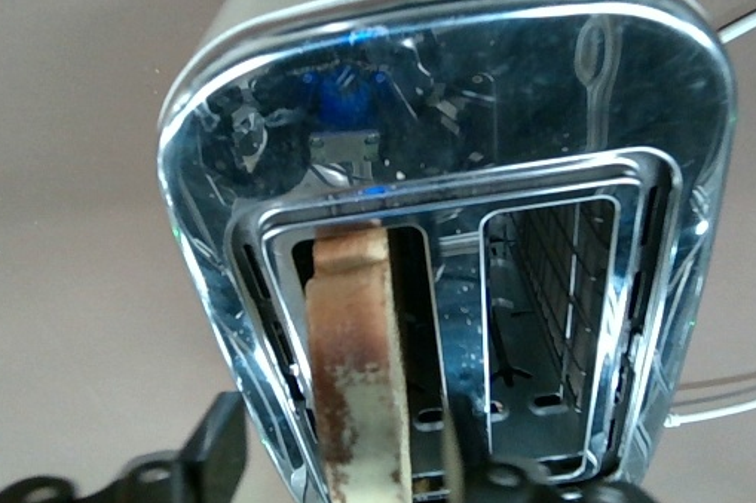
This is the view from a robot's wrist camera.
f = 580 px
the slice located at column 348, row 471 z distance from camera ... 15.5 centimetres
